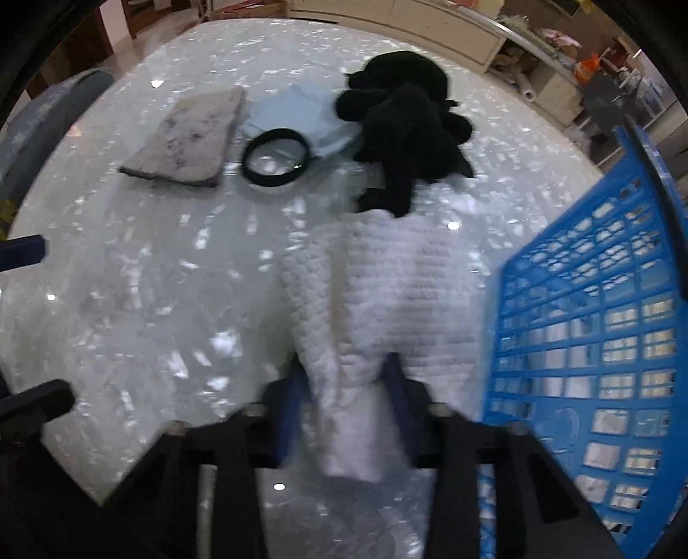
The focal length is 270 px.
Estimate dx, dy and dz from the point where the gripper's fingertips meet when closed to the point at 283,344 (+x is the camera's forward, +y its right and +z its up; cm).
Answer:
(0.2, -3.3, 1.1)

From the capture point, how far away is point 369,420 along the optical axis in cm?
10.2

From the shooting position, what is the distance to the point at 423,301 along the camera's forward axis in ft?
0.370

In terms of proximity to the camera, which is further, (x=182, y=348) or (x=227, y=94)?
(x=227, y=94)

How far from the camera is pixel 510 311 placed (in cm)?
14.2

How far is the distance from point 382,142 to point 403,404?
128 millimetres

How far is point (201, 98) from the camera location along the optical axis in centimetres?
15.3

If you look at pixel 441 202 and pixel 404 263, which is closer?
pixel 404 263

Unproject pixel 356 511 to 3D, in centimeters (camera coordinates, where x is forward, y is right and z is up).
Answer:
(11.5, 0.6, -12.6)

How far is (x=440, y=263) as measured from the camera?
11.6 cm

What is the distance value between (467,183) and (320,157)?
114 millimetres

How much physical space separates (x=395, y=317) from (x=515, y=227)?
0.476 feet

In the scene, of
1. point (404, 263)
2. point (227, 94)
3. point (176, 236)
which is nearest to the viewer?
point (404, 263)

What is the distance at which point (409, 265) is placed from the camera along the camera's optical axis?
0.113 m

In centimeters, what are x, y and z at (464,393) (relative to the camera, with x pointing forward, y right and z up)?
(13.8, 7.0, -5.9)

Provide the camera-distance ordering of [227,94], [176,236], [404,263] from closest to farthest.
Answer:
[404,263], [176,236], [227,94]

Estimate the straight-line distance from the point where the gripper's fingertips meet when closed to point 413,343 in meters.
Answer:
0.037

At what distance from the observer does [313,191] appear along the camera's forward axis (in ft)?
0.502

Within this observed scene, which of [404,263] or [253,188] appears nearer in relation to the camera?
[404,263]

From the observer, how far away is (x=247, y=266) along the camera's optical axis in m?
0.137

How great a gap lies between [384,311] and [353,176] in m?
0.098

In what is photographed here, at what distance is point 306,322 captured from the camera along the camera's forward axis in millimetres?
108

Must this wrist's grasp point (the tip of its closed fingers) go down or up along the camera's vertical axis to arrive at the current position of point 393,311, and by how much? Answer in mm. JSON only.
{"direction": "up", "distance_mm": 29}

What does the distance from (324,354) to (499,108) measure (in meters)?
0.338

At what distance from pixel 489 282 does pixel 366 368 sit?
0.108m

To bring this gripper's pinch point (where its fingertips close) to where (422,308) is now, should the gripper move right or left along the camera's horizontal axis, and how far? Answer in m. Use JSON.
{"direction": "right", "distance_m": 0.032}

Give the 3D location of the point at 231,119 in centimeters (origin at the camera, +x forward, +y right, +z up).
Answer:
(15.1, -8.5, 13.0)
